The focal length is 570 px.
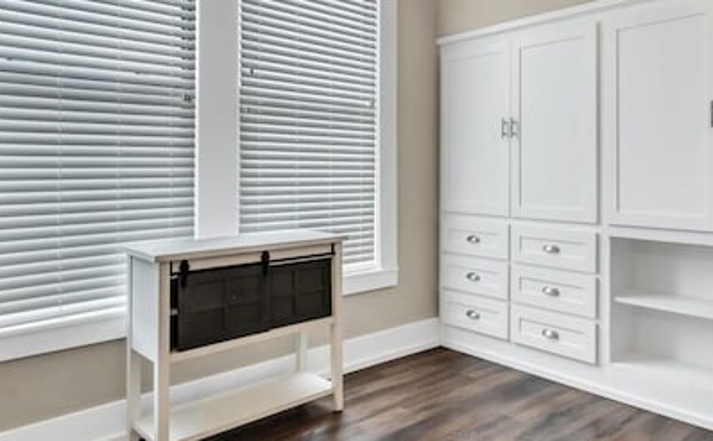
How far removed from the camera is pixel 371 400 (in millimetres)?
2946

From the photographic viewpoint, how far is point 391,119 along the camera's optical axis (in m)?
3.52

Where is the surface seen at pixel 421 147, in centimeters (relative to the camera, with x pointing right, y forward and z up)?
(44, 370, 47)

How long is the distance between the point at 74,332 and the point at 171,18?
1.41 meters

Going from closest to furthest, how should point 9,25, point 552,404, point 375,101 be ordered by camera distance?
point 9,25 → point 552,404 → point 375,101

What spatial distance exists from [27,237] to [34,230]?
4 cm

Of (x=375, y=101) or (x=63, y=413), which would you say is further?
(x=375, y=101)

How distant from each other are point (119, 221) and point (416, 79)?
1.95 m

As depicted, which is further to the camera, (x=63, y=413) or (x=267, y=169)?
(x=267, y=169)

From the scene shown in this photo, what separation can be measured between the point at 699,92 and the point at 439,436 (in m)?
1.91

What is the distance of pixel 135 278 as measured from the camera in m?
2.47

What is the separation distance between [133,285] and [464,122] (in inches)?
82.3

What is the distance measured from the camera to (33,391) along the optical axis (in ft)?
8.04

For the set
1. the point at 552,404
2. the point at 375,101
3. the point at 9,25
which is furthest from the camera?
the point at 375,101

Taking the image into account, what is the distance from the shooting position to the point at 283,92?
3.10 metres

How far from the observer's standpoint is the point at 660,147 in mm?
2516

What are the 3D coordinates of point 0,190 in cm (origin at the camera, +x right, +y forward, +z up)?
(-132, 235, 11)

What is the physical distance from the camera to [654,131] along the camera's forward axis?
2.54 m

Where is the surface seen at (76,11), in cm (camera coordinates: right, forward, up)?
(-111, 247, 84)

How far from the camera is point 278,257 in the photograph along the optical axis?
8.50ft

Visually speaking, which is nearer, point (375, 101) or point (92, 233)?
point (92, 233)

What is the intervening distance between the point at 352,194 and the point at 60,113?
152 centimetres

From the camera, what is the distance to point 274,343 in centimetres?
310
